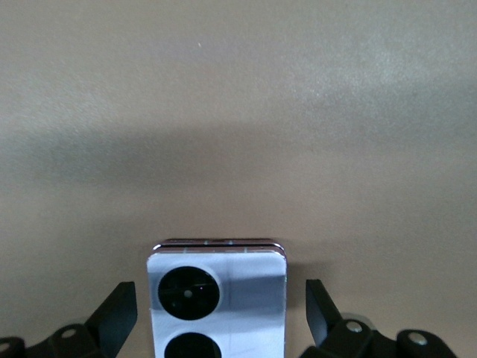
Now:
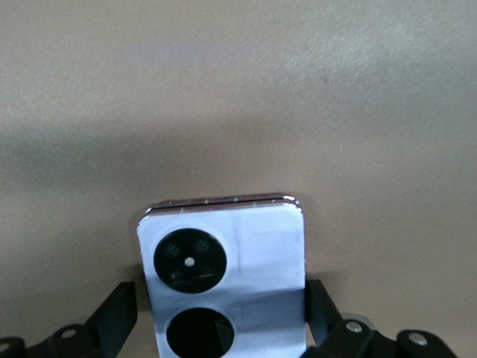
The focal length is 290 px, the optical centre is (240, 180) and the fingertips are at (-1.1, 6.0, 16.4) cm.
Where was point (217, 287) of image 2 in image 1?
[210, 316]
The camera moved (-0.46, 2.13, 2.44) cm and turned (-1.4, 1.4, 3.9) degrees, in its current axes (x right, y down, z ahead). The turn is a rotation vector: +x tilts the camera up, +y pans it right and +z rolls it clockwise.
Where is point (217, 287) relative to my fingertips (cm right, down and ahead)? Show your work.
In image 1: (210, 316)
Lens distortion: small
Corrected for the turn = (210, 316) rotated by (1.4, -1.4, -3.9) degrees = (212, 310)
Parallax in y = 310 - 287 = 23 px
Pixels from centre = 310 - 180 = 130 px
Depth = (focal length × move down - pixels from centre × move ahead) / parallax = (290 × 2.13 - 130 × 2.44) / 23 = (617.7 - 317.2) / 23 = 300.5 / 23 = 13.1 cm
Right of the camera = (x - centre x) × depth / focal length = (217 - 240) × 13.1 / 290 = -1.0 cm
Down from the camera = (y - centre y) × depth / focal length = (287 - 180) × 13.1 / 290 = 4.8 cm
Offset = (right, down, depth) - fingertips = (-1.0, 4.8, 13.1) - (-1.1, 6.0, 16.4) = (0.1, -1.2, -3.3) cm
Between the fingers? maybe
